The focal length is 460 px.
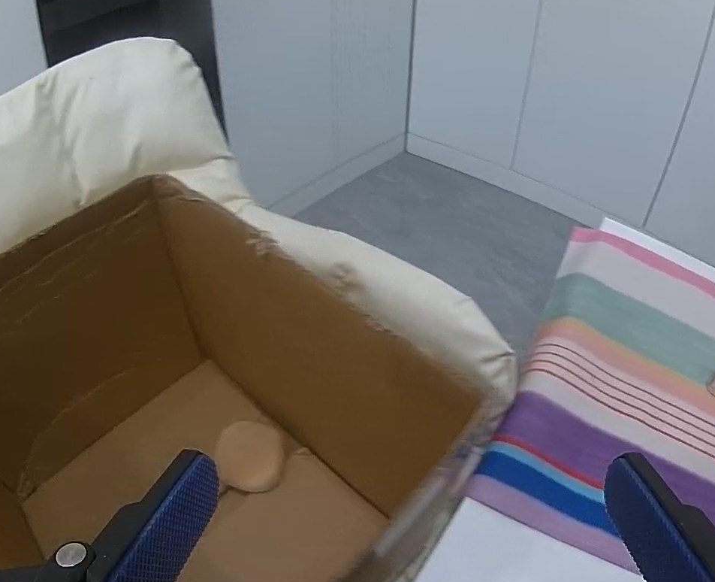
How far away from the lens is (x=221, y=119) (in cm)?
102.2

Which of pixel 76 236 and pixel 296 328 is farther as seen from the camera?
pixel 76 236

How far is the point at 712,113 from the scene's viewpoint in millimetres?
876

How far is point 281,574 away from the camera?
0.305 meters

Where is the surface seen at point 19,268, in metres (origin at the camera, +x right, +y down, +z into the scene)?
(-0.249, -0.021, 0.272)

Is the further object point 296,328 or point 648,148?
point 648,148

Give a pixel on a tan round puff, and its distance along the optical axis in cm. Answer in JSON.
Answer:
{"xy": [252, 455], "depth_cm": 36.0}

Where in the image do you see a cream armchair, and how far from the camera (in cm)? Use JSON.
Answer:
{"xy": [37, 176], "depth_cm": 38.7}

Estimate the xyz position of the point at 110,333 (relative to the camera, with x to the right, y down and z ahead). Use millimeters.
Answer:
(-218, 33, 364)

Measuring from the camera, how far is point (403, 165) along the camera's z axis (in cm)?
161.1

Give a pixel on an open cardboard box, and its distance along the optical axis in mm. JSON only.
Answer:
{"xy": [337, 357], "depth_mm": 252}

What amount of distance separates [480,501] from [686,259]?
465 millimetres

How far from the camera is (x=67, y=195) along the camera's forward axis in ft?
1.386

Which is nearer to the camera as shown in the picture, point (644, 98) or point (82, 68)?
point (82, 68)

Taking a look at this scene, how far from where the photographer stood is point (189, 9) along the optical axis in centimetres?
79.9

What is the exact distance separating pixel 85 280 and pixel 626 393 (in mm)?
480

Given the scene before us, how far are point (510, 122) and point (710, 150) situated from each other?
63.1cm

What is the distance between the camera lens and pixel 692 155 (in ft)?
3.209

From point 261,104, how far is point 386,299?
899 millimetres

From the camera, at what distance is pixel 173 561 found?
0.080 m
